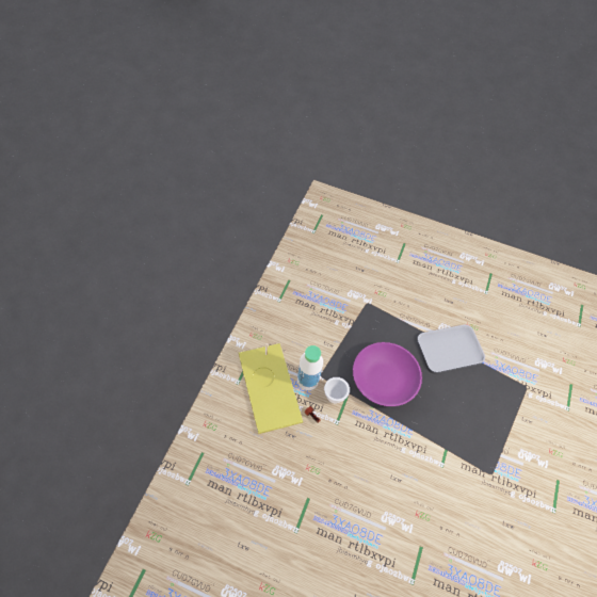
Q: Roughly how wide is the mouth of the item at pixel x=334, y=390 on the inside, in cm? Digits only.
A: 4.1
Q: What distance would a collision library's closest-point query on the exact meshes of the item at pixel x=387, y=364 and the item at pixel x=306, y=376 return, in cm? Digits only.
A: 6.5
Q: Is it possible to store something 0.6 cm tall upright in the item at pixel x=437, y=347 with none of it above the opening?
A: Yes
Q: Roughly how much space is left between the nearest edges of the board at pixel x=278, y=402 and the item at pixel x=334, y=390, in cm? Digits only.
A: 5.7
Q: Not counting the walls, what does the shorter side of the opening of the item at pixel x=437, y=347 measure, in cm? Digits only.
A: 8.6
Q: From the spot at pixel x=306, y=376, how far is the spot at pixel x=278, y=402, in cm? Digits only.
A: 8.0
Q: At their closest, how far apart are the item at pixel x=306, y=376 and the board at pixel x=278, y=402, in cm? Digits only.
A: 1.3
